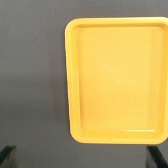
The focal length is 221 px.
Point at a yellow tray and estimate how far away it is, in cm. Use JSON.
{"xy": [118, 22], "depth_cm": 51.9}
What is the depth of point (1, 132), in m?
0.654
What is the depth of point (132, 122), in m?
0.610
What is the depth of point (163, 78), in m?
0.558
